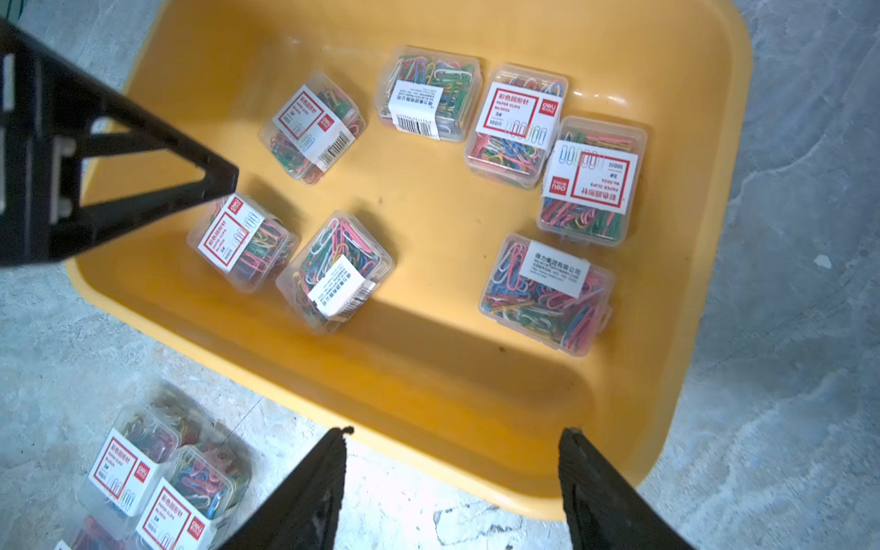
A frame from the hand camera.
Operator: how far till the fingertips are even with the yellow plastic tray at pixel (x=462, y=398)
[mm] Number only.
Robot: 85
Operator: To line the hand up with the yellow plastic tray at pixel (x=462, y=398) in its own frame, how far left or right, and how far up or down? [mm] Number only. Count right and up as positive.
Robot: 9, -72
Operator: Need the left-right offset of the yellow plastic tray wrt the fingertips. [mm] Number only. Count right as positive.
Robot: 9
